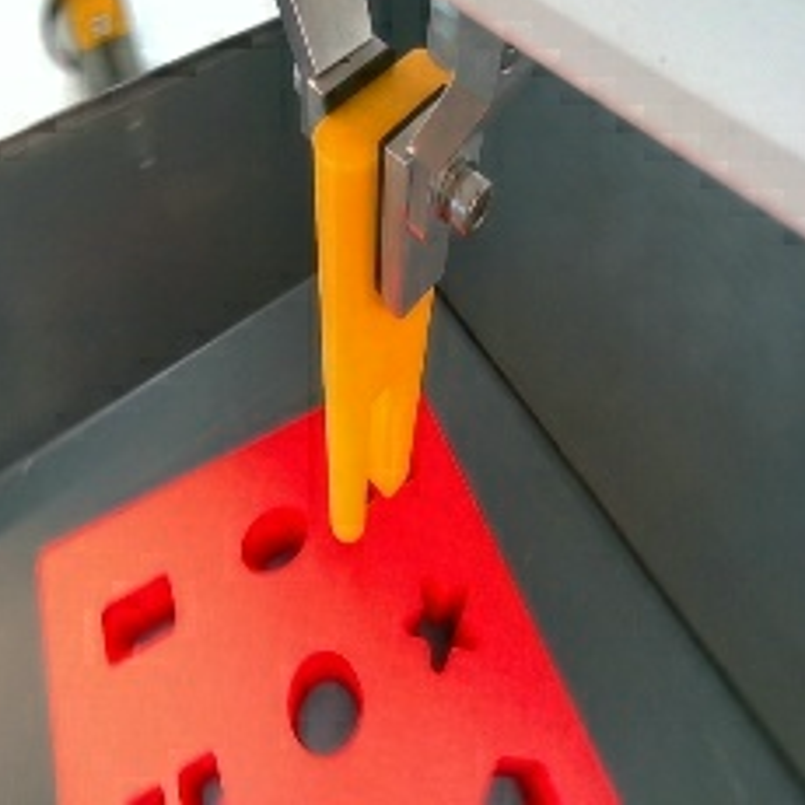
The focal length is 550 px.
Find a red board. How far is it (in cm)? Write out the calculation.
Position in the image: (187, 624)
Opposite edges: (43, 607), (526, 607)
Size in the image = 526 - 43 = 483 px
Real size ≈ 25.0 cm
Depth = focal length * real size / size in the image = 550 * 25.0 / 483 = 28.5 cm
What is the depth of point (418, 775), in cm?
24.8
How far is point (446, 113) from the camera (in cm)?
11.5
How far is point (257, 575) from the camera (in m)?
0.29
